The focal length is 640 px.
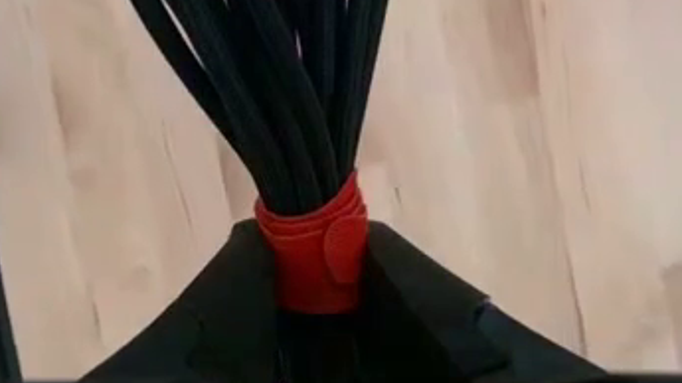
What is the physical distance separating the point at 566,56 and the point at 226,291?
336 mm

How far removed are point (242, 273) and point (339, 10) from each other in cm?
4.1

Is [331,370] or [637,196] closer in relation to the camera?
[331,370]

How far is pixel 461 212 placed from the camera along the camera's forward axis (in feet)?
1.246

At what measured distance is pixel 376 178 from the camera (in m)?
0.376

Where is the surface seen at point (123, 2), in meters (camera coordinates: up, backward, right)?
(0.112, -0.359, -0.129)

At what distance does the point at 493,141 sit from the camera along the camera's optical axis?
37.5 cm

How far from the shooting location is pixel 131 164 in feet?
1.217

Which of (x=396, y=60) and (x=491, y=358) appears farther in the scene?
(x=396, y=60)

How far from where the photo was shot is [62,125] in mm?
367

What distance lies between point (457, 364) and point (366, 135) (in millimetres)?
311

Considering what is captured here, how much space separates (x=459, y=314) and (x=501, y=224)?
31.6 cm

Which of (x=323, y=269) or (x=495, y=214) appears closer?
(x=323, y=269)

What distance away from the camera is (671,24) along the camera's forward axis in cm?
37.0

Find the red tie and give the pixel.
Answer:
[307, 251]

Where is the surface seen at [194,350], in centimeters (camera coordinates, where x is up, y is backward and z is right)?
(-1.6, -6.3, -1.5)

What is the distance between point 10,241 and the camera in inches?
14.75

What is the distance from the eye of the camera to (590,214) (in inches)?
15.04
